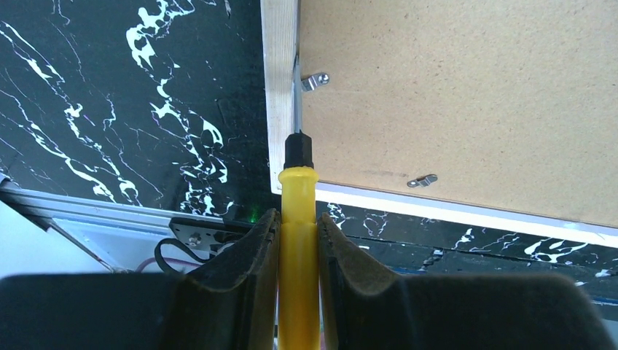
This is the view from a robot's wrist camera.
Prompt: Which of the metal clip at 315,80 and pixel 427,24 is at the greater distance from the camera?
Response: the metal clip at 315,80

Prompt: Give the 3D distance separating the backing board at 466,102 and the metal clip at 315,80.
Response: 0.086 m

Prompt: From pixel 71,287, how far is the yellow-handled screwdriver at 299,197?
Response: 0.093 m

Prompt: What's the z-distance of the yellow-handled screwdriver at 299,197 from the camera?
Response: 0.123 m

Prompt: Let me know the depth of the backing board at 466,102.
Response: 0.175 m

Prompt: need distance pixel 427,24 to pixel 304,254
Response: 0.119 m

